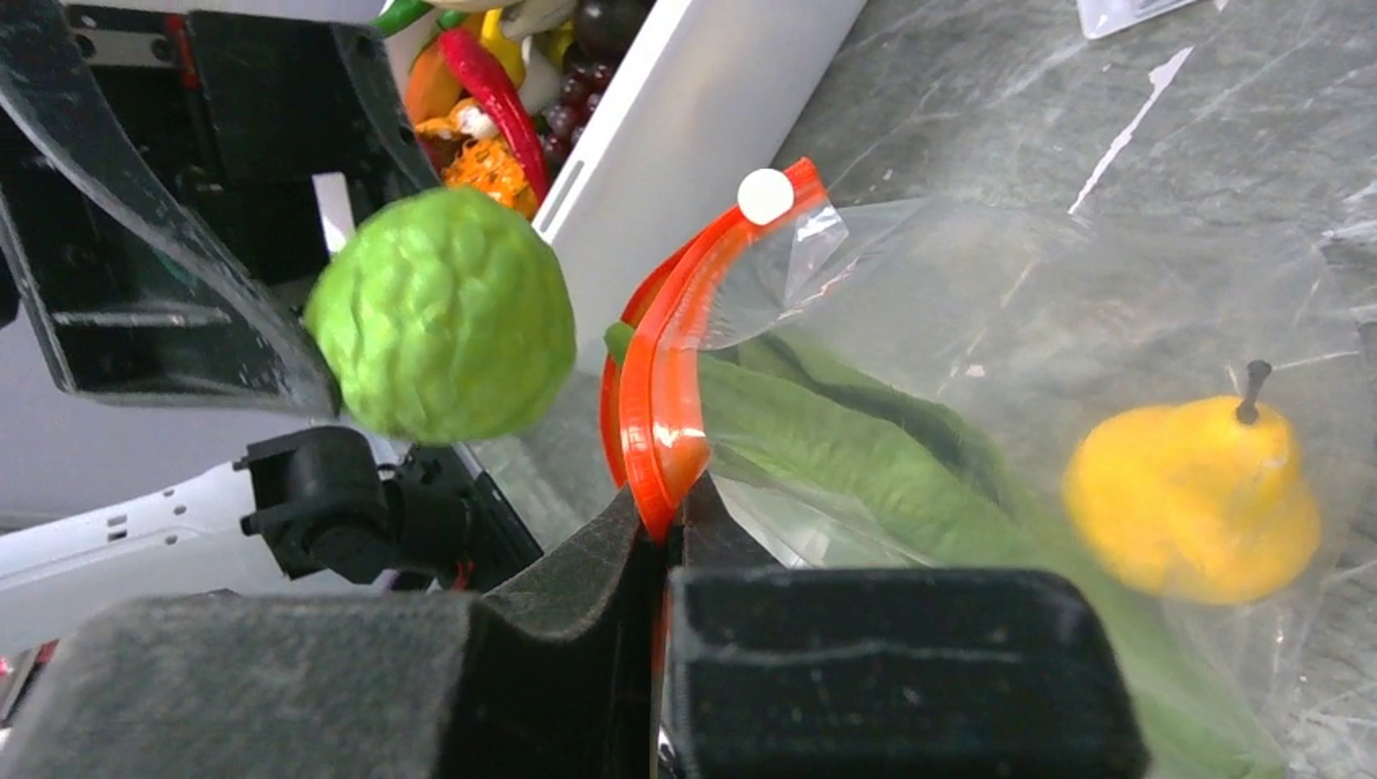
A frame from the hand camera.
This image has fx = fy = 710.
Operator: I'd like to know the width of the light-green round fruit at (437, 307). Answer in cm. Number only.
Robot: 6.2
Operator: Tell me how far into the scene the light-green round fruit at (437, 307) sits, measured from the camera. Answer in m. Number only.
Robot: 0.168
